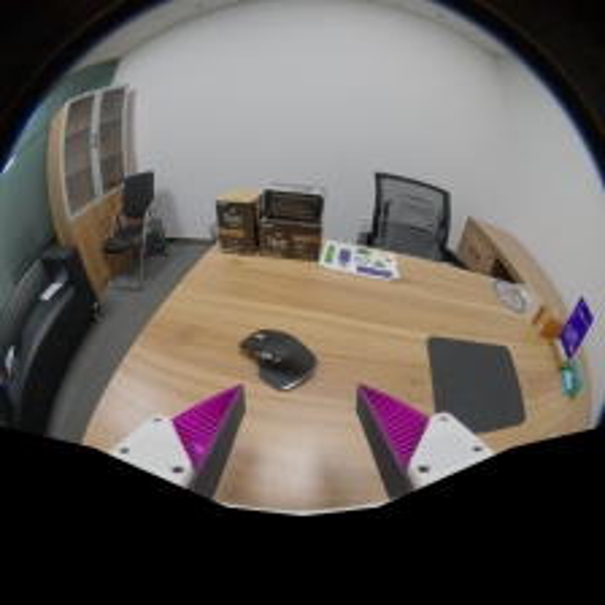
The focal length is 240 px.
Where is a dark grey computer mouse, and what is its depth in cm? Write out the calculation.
Pixel: (284, 363)
Edges: (255, 334), (300, 380)
Span in pixels = sqrt((300 - 255)**2 + (380 - 334)**2) = 64 px
True span ~ 9.8 cm
Distance from the camera = focal length * true span / span in pixels = 240 * 9.8 / 64 = 36.8 cm
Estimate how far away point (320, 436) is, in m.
0.276
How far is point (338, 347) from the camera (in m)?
0.392
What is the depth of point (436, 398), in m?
0.312
